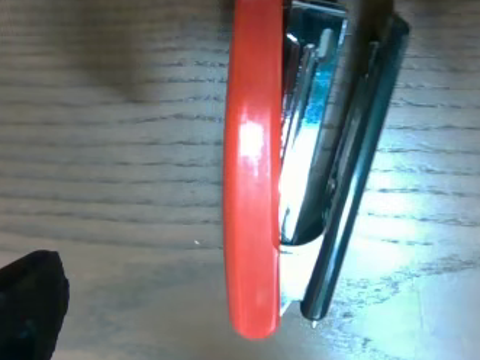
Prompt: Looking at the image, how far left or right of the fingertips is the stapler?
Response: 0.5 centimeters to the right

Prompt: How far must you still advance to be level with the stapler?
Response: 3.1 centimeters

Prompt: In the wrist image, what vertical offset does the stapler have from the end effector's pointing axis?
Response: 0.5 centimeters up

